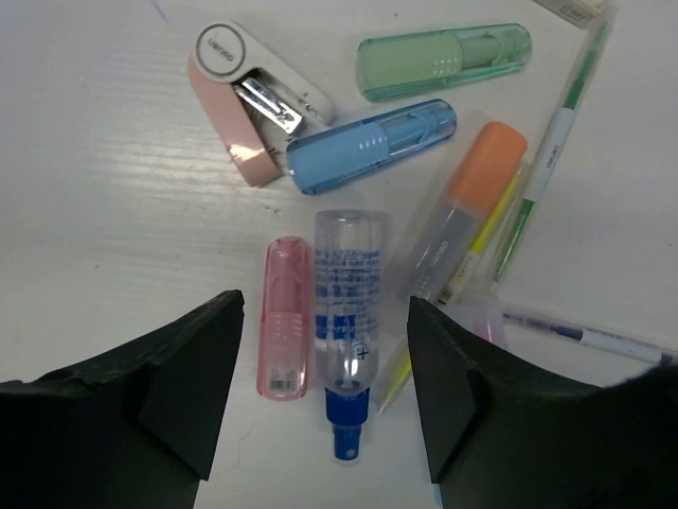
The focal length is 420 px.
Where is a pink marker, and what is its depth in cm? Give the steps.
Location: (286, 310)
Opposite edges: (281, 400), (289, 238)
Size in pixels = sqrt((289 - 281)^2 + (400 - 238)^2) = 162 px
Actual size: about 8.3 cm
Distance from the camera = focal length * actual size / size in pixels = 420 * 8.3 / 162 = 21.5 cm
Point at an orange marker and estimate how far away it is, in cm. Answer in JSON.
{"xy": [491, 164], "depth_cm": 19.8}
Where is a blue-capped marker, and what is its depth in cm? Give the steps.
Location: (325, 159)
Opposite edges: (291, 172), (455, 120)
Size in pixels = sqrt((455 - 291)^2 + (172 - 120)^2) = 172 px
Actual size: about 8.4 cm
Distance from the camera = focal length * actual size / size in pixels = 420 * 8.4 / 172 = 20.5 cm
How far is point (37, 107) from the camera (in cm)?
19.9
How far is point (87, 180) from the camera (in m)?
0.205
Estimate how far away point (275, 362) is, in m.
0.212
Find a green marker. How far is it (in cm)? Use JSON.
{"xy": [556, 135], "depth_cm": 21.2}
